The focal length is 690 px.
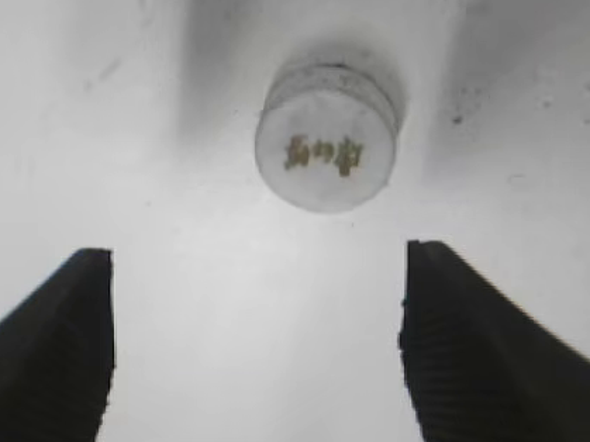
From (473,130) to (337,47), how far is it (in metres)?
0.032

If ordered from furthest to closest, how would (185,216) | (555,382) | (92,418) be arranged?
1. (185,216)
2. (92,418)
3. (555,382)

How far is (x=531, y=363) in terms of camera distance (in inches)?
3.29

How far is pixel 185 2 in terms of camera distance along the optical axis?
0.132 metres

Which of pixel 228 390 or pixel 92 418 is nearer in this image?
pixel 92 418

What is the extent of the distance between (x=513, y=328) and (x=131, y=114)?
9.2 cm

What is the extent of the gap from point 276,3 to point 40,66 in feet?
0.177

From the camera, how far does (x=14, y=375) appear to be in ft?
0.263

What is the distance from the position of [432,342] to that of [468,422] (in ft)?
0.047

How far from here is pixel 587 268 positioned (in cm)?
15.1

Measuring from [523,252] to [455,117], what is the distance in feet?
0.115

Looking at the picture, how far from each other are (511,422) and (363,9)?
0.080 metres

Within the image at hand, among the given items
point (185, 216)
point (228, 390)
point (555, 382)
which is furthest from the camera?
point (228, 390)

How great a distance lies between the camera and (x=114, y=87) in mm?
144

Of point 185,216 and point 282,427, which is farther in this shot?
point 282,427

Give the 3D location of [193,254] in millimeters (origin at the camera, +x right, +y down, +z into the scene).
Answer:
(-24, 8, 166)

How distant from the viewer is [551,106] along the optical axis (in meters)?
0.133

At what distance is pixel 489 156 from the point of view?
0.141 meters

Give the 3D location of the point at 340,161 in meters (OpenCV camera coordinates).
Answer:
(0.009, -0.012, 0.134)

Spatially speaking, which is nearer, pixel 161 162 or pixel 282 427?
pixel 161 162

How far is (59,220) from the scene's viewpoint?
166mm

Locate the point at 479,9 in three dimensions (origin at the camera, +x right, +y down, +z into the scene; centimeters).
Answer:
(3.4, -3.9, 12.5)

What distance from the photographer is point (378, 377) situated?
17.8 centimetres
